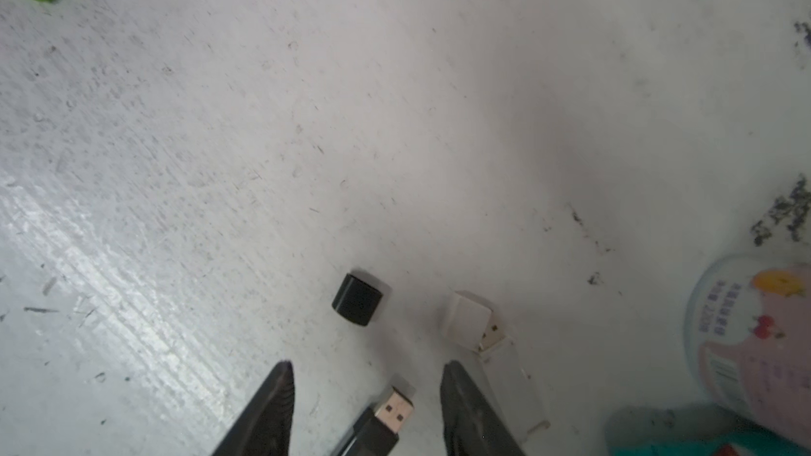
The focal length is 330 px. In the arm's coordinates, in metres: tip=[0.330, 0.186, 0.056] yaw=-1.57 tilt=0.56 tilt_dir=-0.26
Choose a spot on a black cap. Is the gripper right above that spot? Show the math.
Black cap: at (356, 300)
Going straight down, the gripper lands at: (353, 331)
Offset right in the picture ≈ 0.001 m
Offset up in the picture ≈ 0.013 m
Picture right, in the arm's axes = (cos(yaw), sin(yaw)) = (cos(-1.57), sin(-1.57)) = (0.001, -1.000)
Picture up, in the arm's axes = (-sin(yaw), cos(yaw)) = (1.000, 0.001)
Move = offset right * picture right + offset up * picture up = 0.001 * (0.001, -1.000) + 0.013 * (1.000, 0.001) = (0.013, -0.001) m
Goal = tip + move = (0.330, 0.186) + (0.013, -0.001) = (0.343, 0.185) m
Distance to move = sqrt(0.013^2 + (-0.001)^2) = 0.013 m
Lined up (within 0.02 m)? 0.013 < 0.02, so yes
